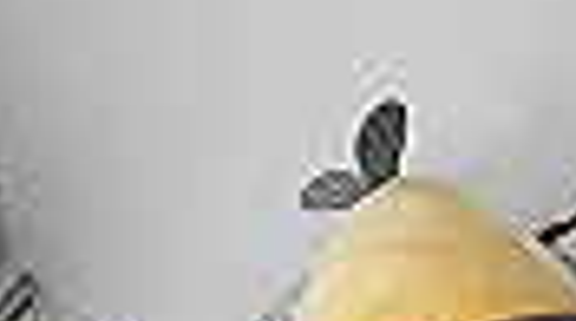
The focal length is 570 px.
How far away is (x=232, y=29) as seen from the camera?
55.6 centimetres

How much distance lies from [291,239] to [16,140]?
0.589 metres

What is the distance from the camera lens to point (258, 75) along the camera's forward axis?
57.7cm

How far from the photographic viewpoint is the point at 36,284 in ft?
5.048

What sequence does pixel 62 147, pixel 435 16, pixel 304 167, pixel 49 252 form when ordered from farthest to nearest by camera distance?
1. pixel 49 252
2. pixel 62 147
3. pixel 304 167
4. pixel 435 16

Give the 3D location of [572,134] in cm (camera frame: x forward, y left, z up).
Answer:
(43.1, -20.7, 1.8)

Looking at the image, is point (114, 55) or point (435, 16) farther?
point (114, 55)

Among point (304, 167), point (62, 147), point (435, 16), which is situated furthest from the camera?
point (62, 147)

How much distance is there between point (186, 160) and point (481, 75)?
1.400 feet

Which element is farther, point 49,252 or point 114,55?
point 49,252

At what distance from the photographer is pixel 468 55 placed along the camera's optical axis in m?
0.432

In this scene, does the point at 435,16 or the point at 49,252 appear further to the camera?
the point at 49,252

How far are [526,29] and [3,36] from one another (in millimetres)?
695

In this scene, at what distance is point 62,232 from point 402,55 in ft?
3.215

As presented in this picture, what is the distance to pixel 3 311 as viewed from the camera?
1.472 meters

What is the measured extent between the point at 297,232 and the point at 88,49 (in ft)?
1.138

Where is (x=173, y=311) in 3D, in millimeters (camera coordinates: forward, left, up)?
(1163, 240, -315)

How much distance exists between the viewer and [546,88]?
0.418 meters

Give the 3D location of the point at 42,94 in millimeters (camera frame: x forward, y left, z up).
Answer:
(854, 371, 98)

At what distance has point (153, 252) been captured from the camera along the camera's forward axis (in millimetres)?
1015

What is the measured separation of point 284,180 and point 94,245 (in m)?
0.646

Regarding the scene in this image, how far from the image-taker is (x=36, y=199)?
1.175 metres

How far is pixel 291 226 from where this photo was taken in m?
0.723
